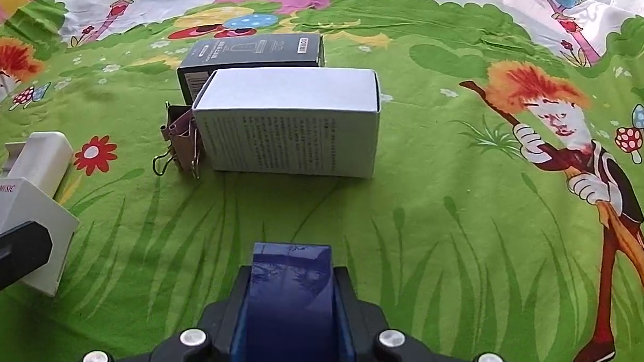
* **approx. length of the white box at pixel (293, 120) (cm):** 8.1
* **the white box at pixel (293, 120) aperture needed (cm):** 5.2
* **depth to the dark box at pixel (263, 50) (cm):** 17.6
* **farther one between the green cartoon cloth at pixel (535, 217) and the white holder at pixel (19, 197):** green cartoon cloth
